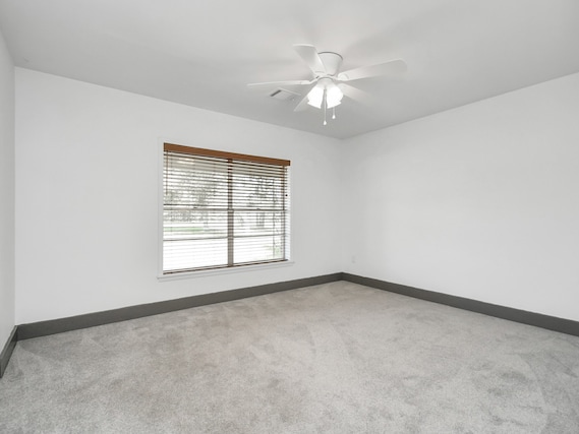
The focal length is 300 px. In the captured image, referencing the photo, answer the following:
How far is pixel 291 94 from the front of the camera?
341 cm

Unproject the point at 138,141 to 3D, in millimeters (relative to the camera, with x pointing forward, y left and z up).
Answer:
(3494, 1768, 883)

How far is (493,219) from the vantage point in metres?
3.68

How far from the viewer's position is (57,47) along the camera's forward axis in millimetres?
2522

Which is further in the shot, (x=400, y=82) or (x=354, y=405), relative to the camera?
(x=400, y=82)

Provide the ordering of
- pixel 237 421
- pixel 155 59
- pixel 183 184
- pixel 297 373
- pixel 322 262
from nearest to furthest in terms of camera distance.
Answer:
pixel 237 421
pixel 297 373
pixel 155 59
pixel 183 184
pixel 322 262

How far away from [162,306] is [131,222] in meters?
1.08

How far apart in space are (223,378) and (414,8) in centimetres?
295

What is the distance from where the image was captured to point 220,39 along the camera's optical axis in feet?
7.92

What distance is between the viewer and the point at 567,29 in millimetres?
2341

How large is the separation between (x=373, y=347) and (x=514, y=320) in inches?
75.3

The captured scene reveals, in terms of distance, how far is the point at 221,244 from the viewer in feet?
13.8

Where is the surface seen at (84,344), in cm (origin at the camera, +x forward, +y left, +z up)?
(274, 189, -117)

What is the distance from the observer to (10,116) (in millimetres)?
2650

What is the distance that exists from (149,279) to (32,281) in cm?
108

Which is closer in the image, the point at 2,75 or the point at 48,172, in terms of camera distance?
the point at 2,75

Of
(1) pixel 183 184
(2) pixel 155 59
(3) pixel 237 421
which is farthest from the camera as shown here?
(1) pixel 183 184

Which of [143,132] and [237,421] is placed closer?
[237,421]

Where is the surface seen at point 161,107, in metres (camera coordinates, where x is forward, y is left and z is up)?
(3.65, 1.57, 1.34)

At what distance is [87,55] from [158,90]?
0.80 m

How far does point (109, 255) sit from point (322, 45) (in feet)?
9.97

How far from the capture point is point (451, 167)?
408cm

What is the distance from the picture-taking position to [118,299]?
3351mm
